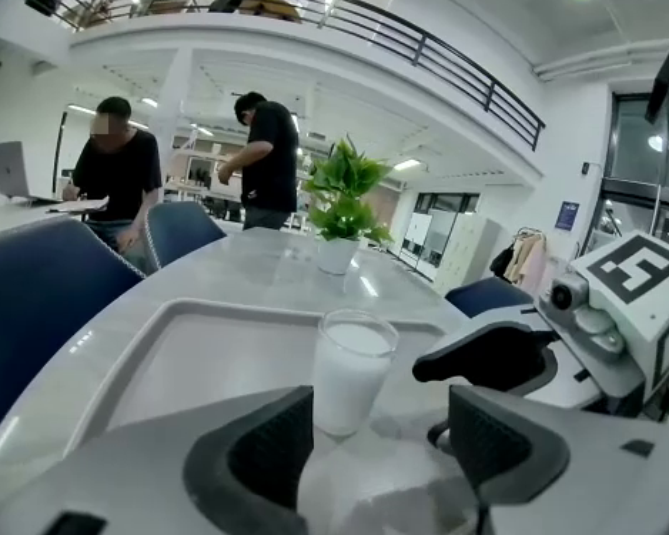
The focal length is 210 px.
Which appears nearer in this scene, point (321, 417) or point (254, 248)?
point (321, 417)

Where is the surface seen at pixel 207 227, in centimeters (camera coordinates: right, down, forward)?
(-43.7, -13.8, 71.7)

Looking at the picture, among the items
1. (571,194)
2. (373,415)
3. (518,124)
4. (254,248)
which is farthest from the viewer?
(518,124)

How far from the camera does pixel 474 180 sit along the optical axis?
412.9 centimetres

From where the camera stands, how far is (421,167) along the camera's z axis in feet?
14.299

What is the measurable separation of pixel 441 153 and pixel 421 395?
4.808 metres

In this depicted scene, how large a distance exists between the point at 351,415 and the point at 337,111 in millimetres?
4476

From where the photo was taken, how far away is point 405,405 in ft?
0.618

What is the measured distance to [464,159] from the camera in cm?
358.7

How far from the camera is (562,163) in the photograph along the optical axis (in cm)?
211.8

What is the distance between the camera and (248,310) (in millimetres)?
272

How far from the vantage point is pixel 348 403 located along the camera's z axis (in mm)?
135

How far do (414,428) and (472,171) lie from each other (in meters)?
5.359

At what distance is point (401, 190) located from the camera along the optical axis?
5913 mm

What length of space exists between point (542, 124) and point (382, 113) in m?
3.011

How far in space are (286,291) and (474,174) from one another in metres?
5.283

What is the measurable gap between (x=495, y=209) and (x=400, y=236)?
296.6 centimetres

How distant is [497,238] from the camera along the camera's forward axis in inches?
133.92

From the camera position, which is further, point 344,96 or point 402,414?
point 344,96

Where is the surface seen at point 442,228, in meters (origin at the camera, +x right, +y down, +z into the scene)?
(2.733, -1.039, 5.029)

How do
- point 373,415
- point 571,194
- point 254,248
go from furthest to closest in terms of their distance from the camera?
point 571,194 > point 254,248 > point 373,415

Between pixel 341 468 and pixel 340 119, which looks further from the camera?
pixel 340 119

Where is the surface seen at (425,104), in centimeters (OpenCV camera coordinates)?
(103.1, -207.8, 220.6)
